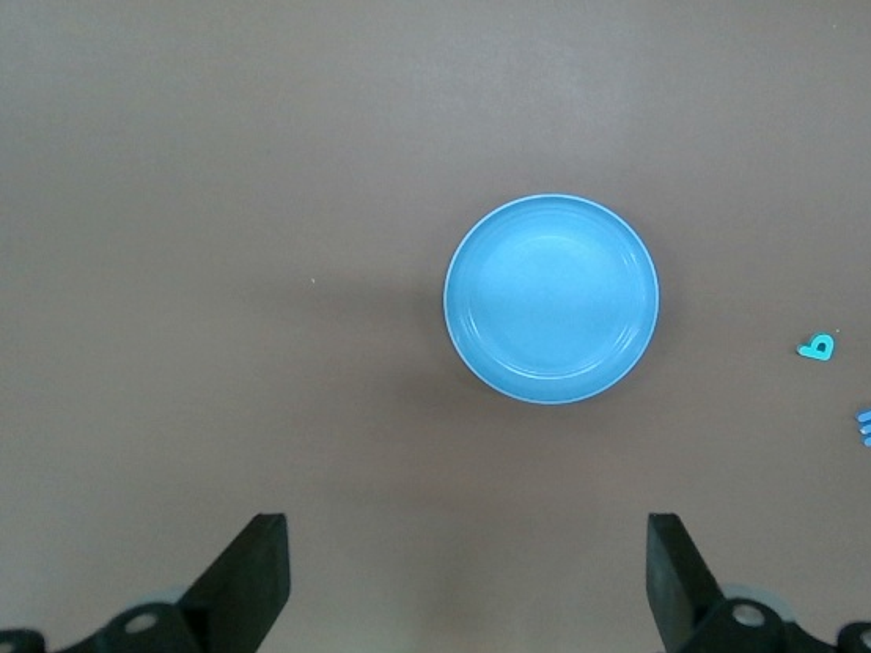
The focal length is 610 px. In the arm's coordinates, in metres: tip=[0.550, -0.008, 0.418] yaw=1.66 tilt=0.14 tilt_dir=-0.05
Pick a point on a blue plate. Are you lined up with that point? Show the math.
Blue plate: at (551, 288)
Going straight down, the gripper lands at: (505, 262)
Gap right in the image ≈ 0.043 m
Gap up in the image ≈ -0.026 m
Image right, in the arm's axes = (cos(yaw), sin(yaw)) = (cos(1.66), sin(1.66)) = (-0.089, 0.996)
Image up, in the arm's axes = (-sin(yaw), cos(yaw)) = (-0.996, -0.089)
Move = gap right × image right + gap up × image up = 0.043 × (-0.089, 0.996) + (-0.026) × (-0.996, -0.089) = (0.022, 0.045) m
New position = tip + move = (0.550, -0.008) + (0.022, 0.045) = (0.572, 0.037) m
Distance to move = √(0.022² + 0.045²) = 0.050 m
Lined up (within 0.02 m)? 0.050 ≥ 0.02, so no
